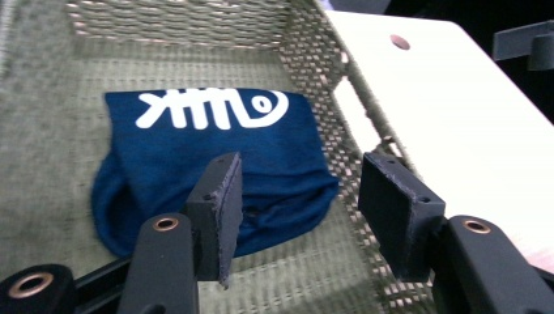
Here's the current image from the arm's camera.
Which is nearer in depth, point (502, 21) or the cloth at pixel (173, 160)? The cloth at pixel (173, 160).
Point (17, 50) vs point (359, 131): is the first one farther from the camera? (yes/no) No.
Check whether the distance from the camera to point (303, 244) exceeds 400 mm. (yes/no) No.
